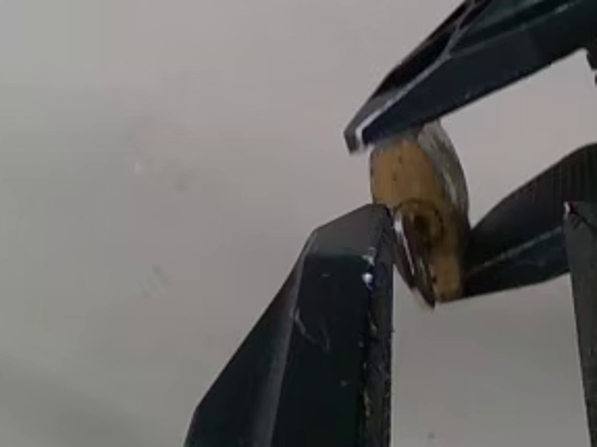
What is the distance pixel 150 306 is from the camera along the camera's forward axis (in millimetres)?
229

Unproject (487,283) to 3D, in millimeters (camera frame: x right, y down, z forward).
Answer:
(30, 10, 128)

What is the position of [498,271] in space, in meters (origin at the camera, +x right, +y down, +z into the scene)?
(0.032, 0.008, 0.127)

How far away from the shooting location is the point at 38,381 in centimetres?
20.8

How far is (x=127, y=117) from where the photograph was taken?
0.915 feet

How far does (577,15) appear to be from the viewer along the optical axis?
11.8cm

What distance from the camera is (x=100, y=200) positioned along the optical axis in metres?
0.252

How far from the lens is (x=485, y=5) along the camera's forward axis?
0.116 m

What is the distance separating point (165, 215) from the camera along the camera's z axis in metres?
0.253

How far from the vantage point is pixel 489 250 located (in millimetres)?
129

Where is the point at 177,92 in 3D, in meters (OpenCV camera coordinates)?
(-0.042, -0.047, 0.293)

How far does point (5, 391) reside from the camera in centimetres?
20.4
